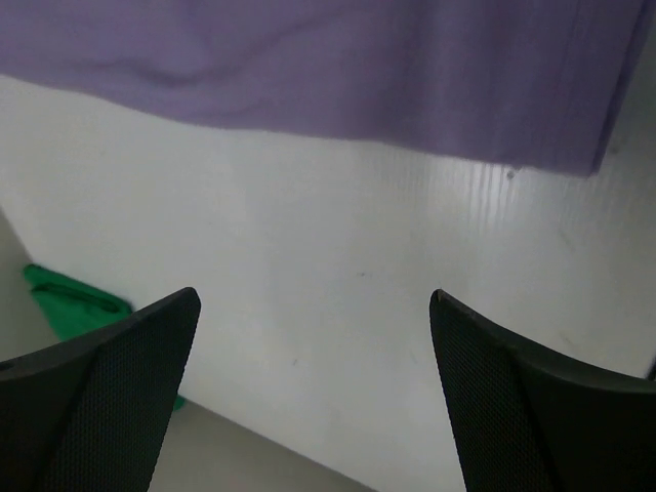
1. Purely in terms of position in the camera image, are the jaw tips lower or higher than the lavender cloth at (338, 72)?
The jaw tips are lower in the camera image.
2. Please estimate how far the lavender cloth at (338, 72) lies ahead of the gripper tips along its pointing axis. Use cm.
About 12.1 centimetres, forward only.
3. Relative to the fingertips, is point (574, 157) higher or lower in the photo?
In the photo, point (574, 157) appears higher than the fingertips.
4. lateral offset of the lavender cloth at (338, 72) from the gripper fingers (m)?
Just about 0.011 metres right.
